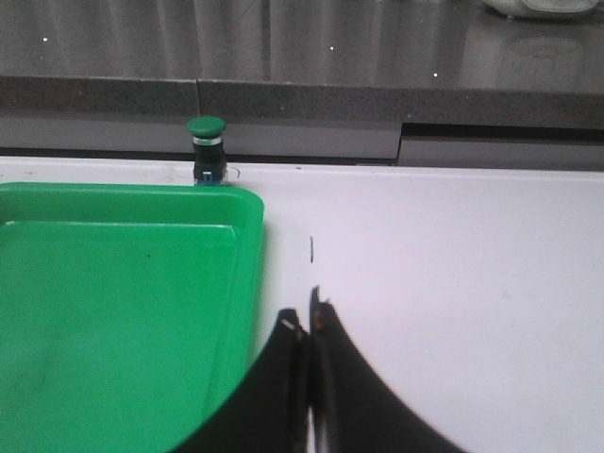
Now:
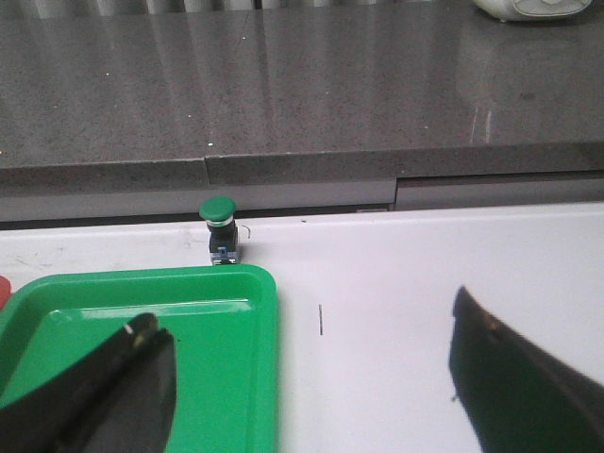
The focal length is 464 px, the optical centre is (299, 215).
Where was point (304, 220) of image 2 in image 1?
[299, 167]
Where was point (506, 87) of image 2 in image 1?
[517, 56]
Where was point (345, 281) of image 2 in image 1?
[341, 218]
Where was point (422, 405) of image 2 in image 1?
[424, 330]
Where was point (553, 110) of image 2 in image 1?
[567, 73]
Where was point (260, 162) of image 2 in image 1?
[256, 92]
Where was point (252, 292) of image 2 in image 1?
[236, 216]
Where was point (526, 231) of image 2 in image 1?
[537, 190]
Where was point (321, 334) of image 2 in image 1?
[311, 262]
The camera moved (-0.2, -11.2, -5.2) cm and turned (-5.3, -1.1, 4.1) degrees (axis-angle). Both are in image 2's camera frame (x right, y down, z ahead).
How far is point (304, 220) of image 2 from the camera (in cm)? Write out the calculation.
Same point in image 1: (299, 167)
Lens distortion: small
Without the rotation = (299, 167) rotated by (5.3, 1.1, -4.1) degrees = (303, 123)
Disparity in y = 123 − 220 = -97 px
Pixels from centre = 123 − 215 = -92 px
Depth = (focal length × move down − pixels from centre × move ahead) / disparity = (464 × (-11.2) − (-92) × (-5.2)) / (-97) = (-5196.8 − 478.4) / (-97) = -5675.2 / (-97) = 58.5 cm
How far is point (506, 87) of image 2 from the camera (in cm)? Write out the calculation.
Same point in image 1: (517, 56)
Lens distortion: small
Without the rotation = (517, 56) rotated by (5.3, 1.1, -4.1) degrees = (523, -12)
Disparity in y = -12 − 87 = -99 px
Pixels from centre = -12 − 215 = -227 px
Depth = (focal length × move down − pixels from centre × move ahead) / disparity = (464 × (-11.2) − (-227) × (-5.2)) / (-99) = (-5196.8 − 1180.4) / (-99) = -6377.2 / (-99) = 64.4 cm
